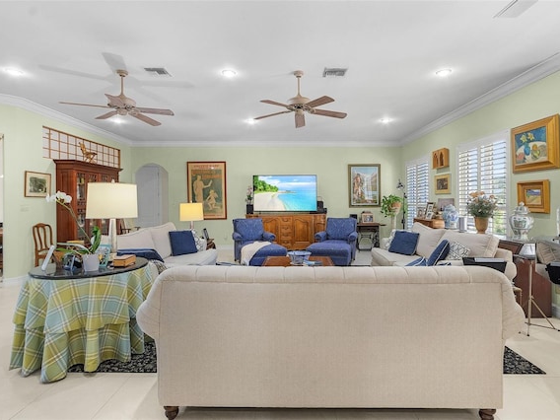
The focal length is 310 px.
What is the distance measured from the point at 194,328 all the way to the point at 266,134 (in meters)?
5.87

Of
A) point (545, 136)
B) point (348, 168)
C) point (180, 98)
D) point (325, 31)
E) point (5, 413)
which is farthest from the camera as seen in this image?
point (348, 168)

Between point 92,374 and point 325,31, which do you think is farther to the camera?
point 325,31

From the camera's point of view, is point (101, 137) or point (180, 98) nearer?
point (180, 98)

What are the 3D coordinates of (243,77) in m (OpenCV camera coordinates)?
(-0.45, -1.65, 3.93)

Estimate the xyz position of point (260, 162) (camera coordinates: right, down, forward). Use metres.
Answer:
(-0.47, -1.20, 7.93)

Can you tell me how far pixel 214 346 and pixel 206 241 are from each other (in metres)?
3.97

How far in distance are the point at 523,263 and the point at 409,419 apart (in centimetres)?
249

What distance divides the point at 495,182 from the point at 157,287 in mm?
4519

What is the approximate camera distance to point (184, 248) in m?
4.86

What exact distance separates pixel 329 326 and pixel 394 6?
2.46 metres

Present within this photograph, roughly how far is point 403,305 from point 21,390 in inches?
102

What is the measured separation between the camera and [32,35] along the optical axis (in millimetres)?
3060

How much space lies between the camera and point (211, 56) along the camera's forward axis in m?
3.39

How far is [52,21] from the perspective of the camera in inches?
111

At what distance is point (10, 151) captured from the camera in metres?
4.94

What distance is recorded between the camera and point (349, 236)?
5826mm

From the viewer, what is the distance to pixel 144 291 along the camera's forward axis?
2.75 m

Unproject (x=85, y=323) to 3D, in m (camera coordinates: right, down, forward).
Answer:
(-1.43, 0.84, 2.38)

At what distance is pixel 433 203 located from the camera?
5900 millimetres

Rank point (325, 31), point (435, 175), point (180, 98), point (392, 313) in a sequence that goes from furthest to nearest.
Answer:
point (435, 175)
point (180, 98)
point (325, 31)
point (392, 313)

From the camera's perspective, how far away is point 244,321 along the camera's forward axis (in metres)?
1.73

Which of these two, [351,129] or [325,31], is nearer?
[325,31]
